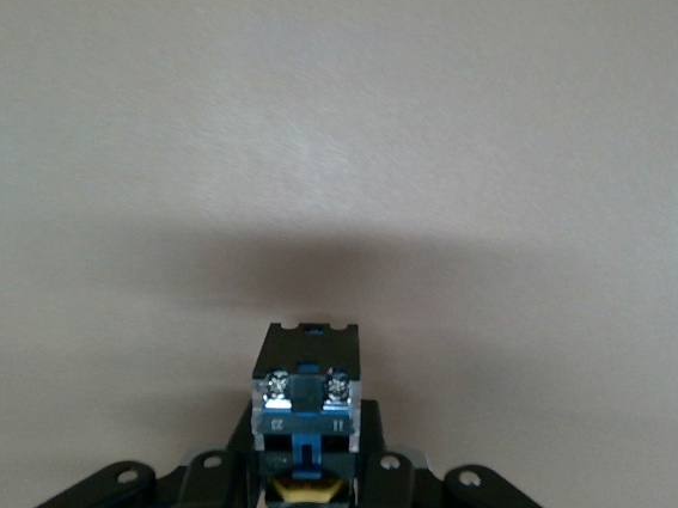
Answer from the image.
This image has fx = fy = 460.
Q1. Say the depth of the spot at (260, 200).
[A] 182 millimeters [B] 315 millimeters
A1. [A] 182 millimeters

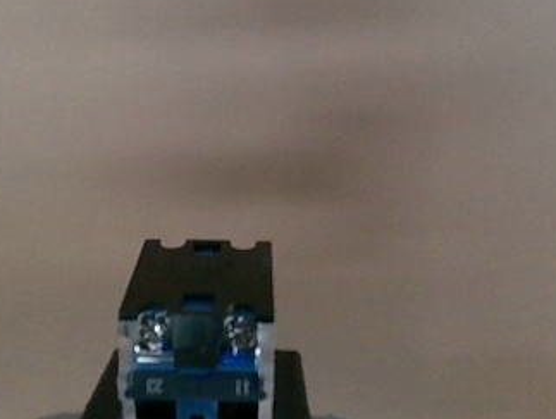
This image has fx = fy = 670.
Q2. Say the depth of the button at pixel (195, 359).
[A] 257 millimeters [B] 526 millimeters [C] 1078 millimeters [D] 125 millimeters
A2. [D] 125 millimeters

